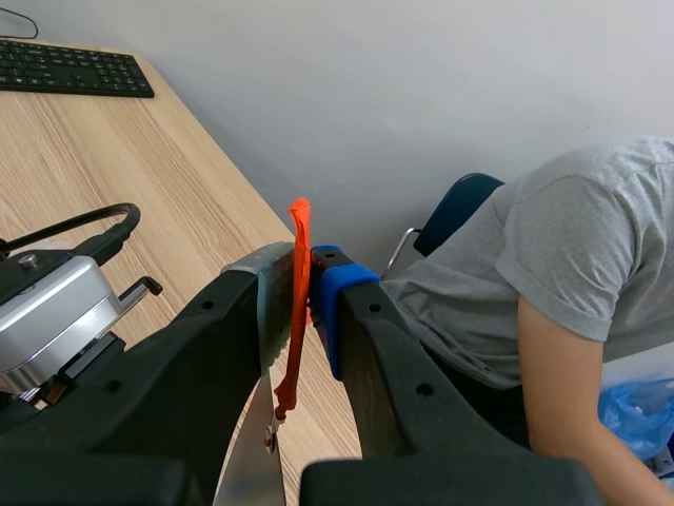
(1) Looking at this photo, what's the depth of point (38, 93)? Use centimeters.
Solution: 59.6
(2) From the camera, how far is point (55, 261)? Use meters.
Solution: 0.145
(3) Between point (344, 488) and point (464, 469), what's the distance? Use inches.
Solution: 0.5
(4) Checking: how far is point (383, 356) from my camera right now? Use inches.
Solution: 2.9
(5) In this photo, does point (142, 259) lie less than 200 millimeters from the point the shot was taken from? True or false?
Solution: False.
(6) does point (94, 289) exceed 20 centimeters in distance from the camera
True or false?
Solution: False.
